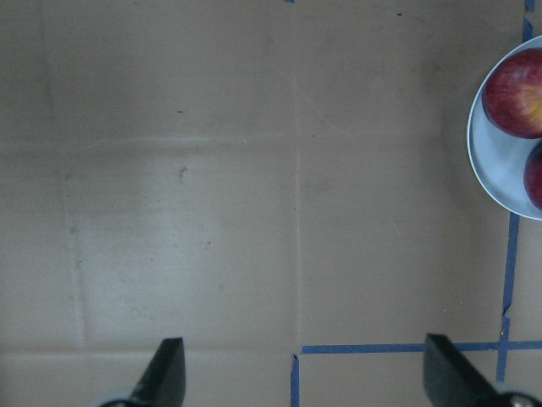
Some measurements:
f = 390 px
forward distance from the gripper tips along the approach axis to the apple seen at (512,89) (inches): 7.6
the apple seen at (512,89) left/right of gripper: right
